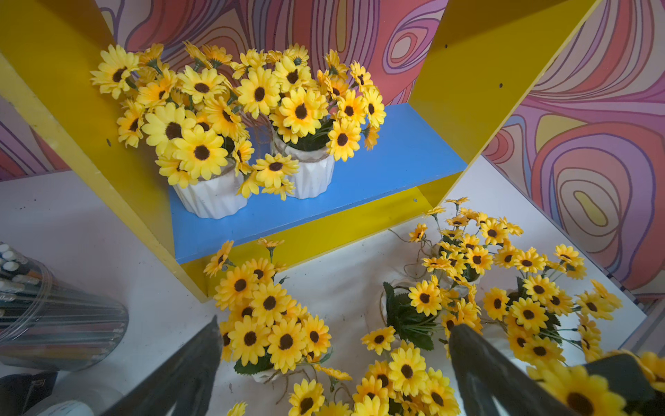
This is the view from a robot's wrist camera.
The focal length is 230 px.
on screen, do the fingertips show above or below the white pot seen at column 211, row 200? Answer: below
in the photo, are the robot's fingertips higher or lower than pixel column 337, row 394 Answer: higher
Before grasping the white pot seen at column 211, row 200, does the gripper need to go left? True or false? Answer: true
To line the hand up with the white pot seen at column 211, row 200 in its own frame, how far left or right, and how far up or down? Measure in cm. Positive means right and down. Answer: (-14.1, 2.9)
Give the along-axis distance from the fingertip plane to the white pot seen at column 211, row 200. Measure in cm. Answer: 18.0
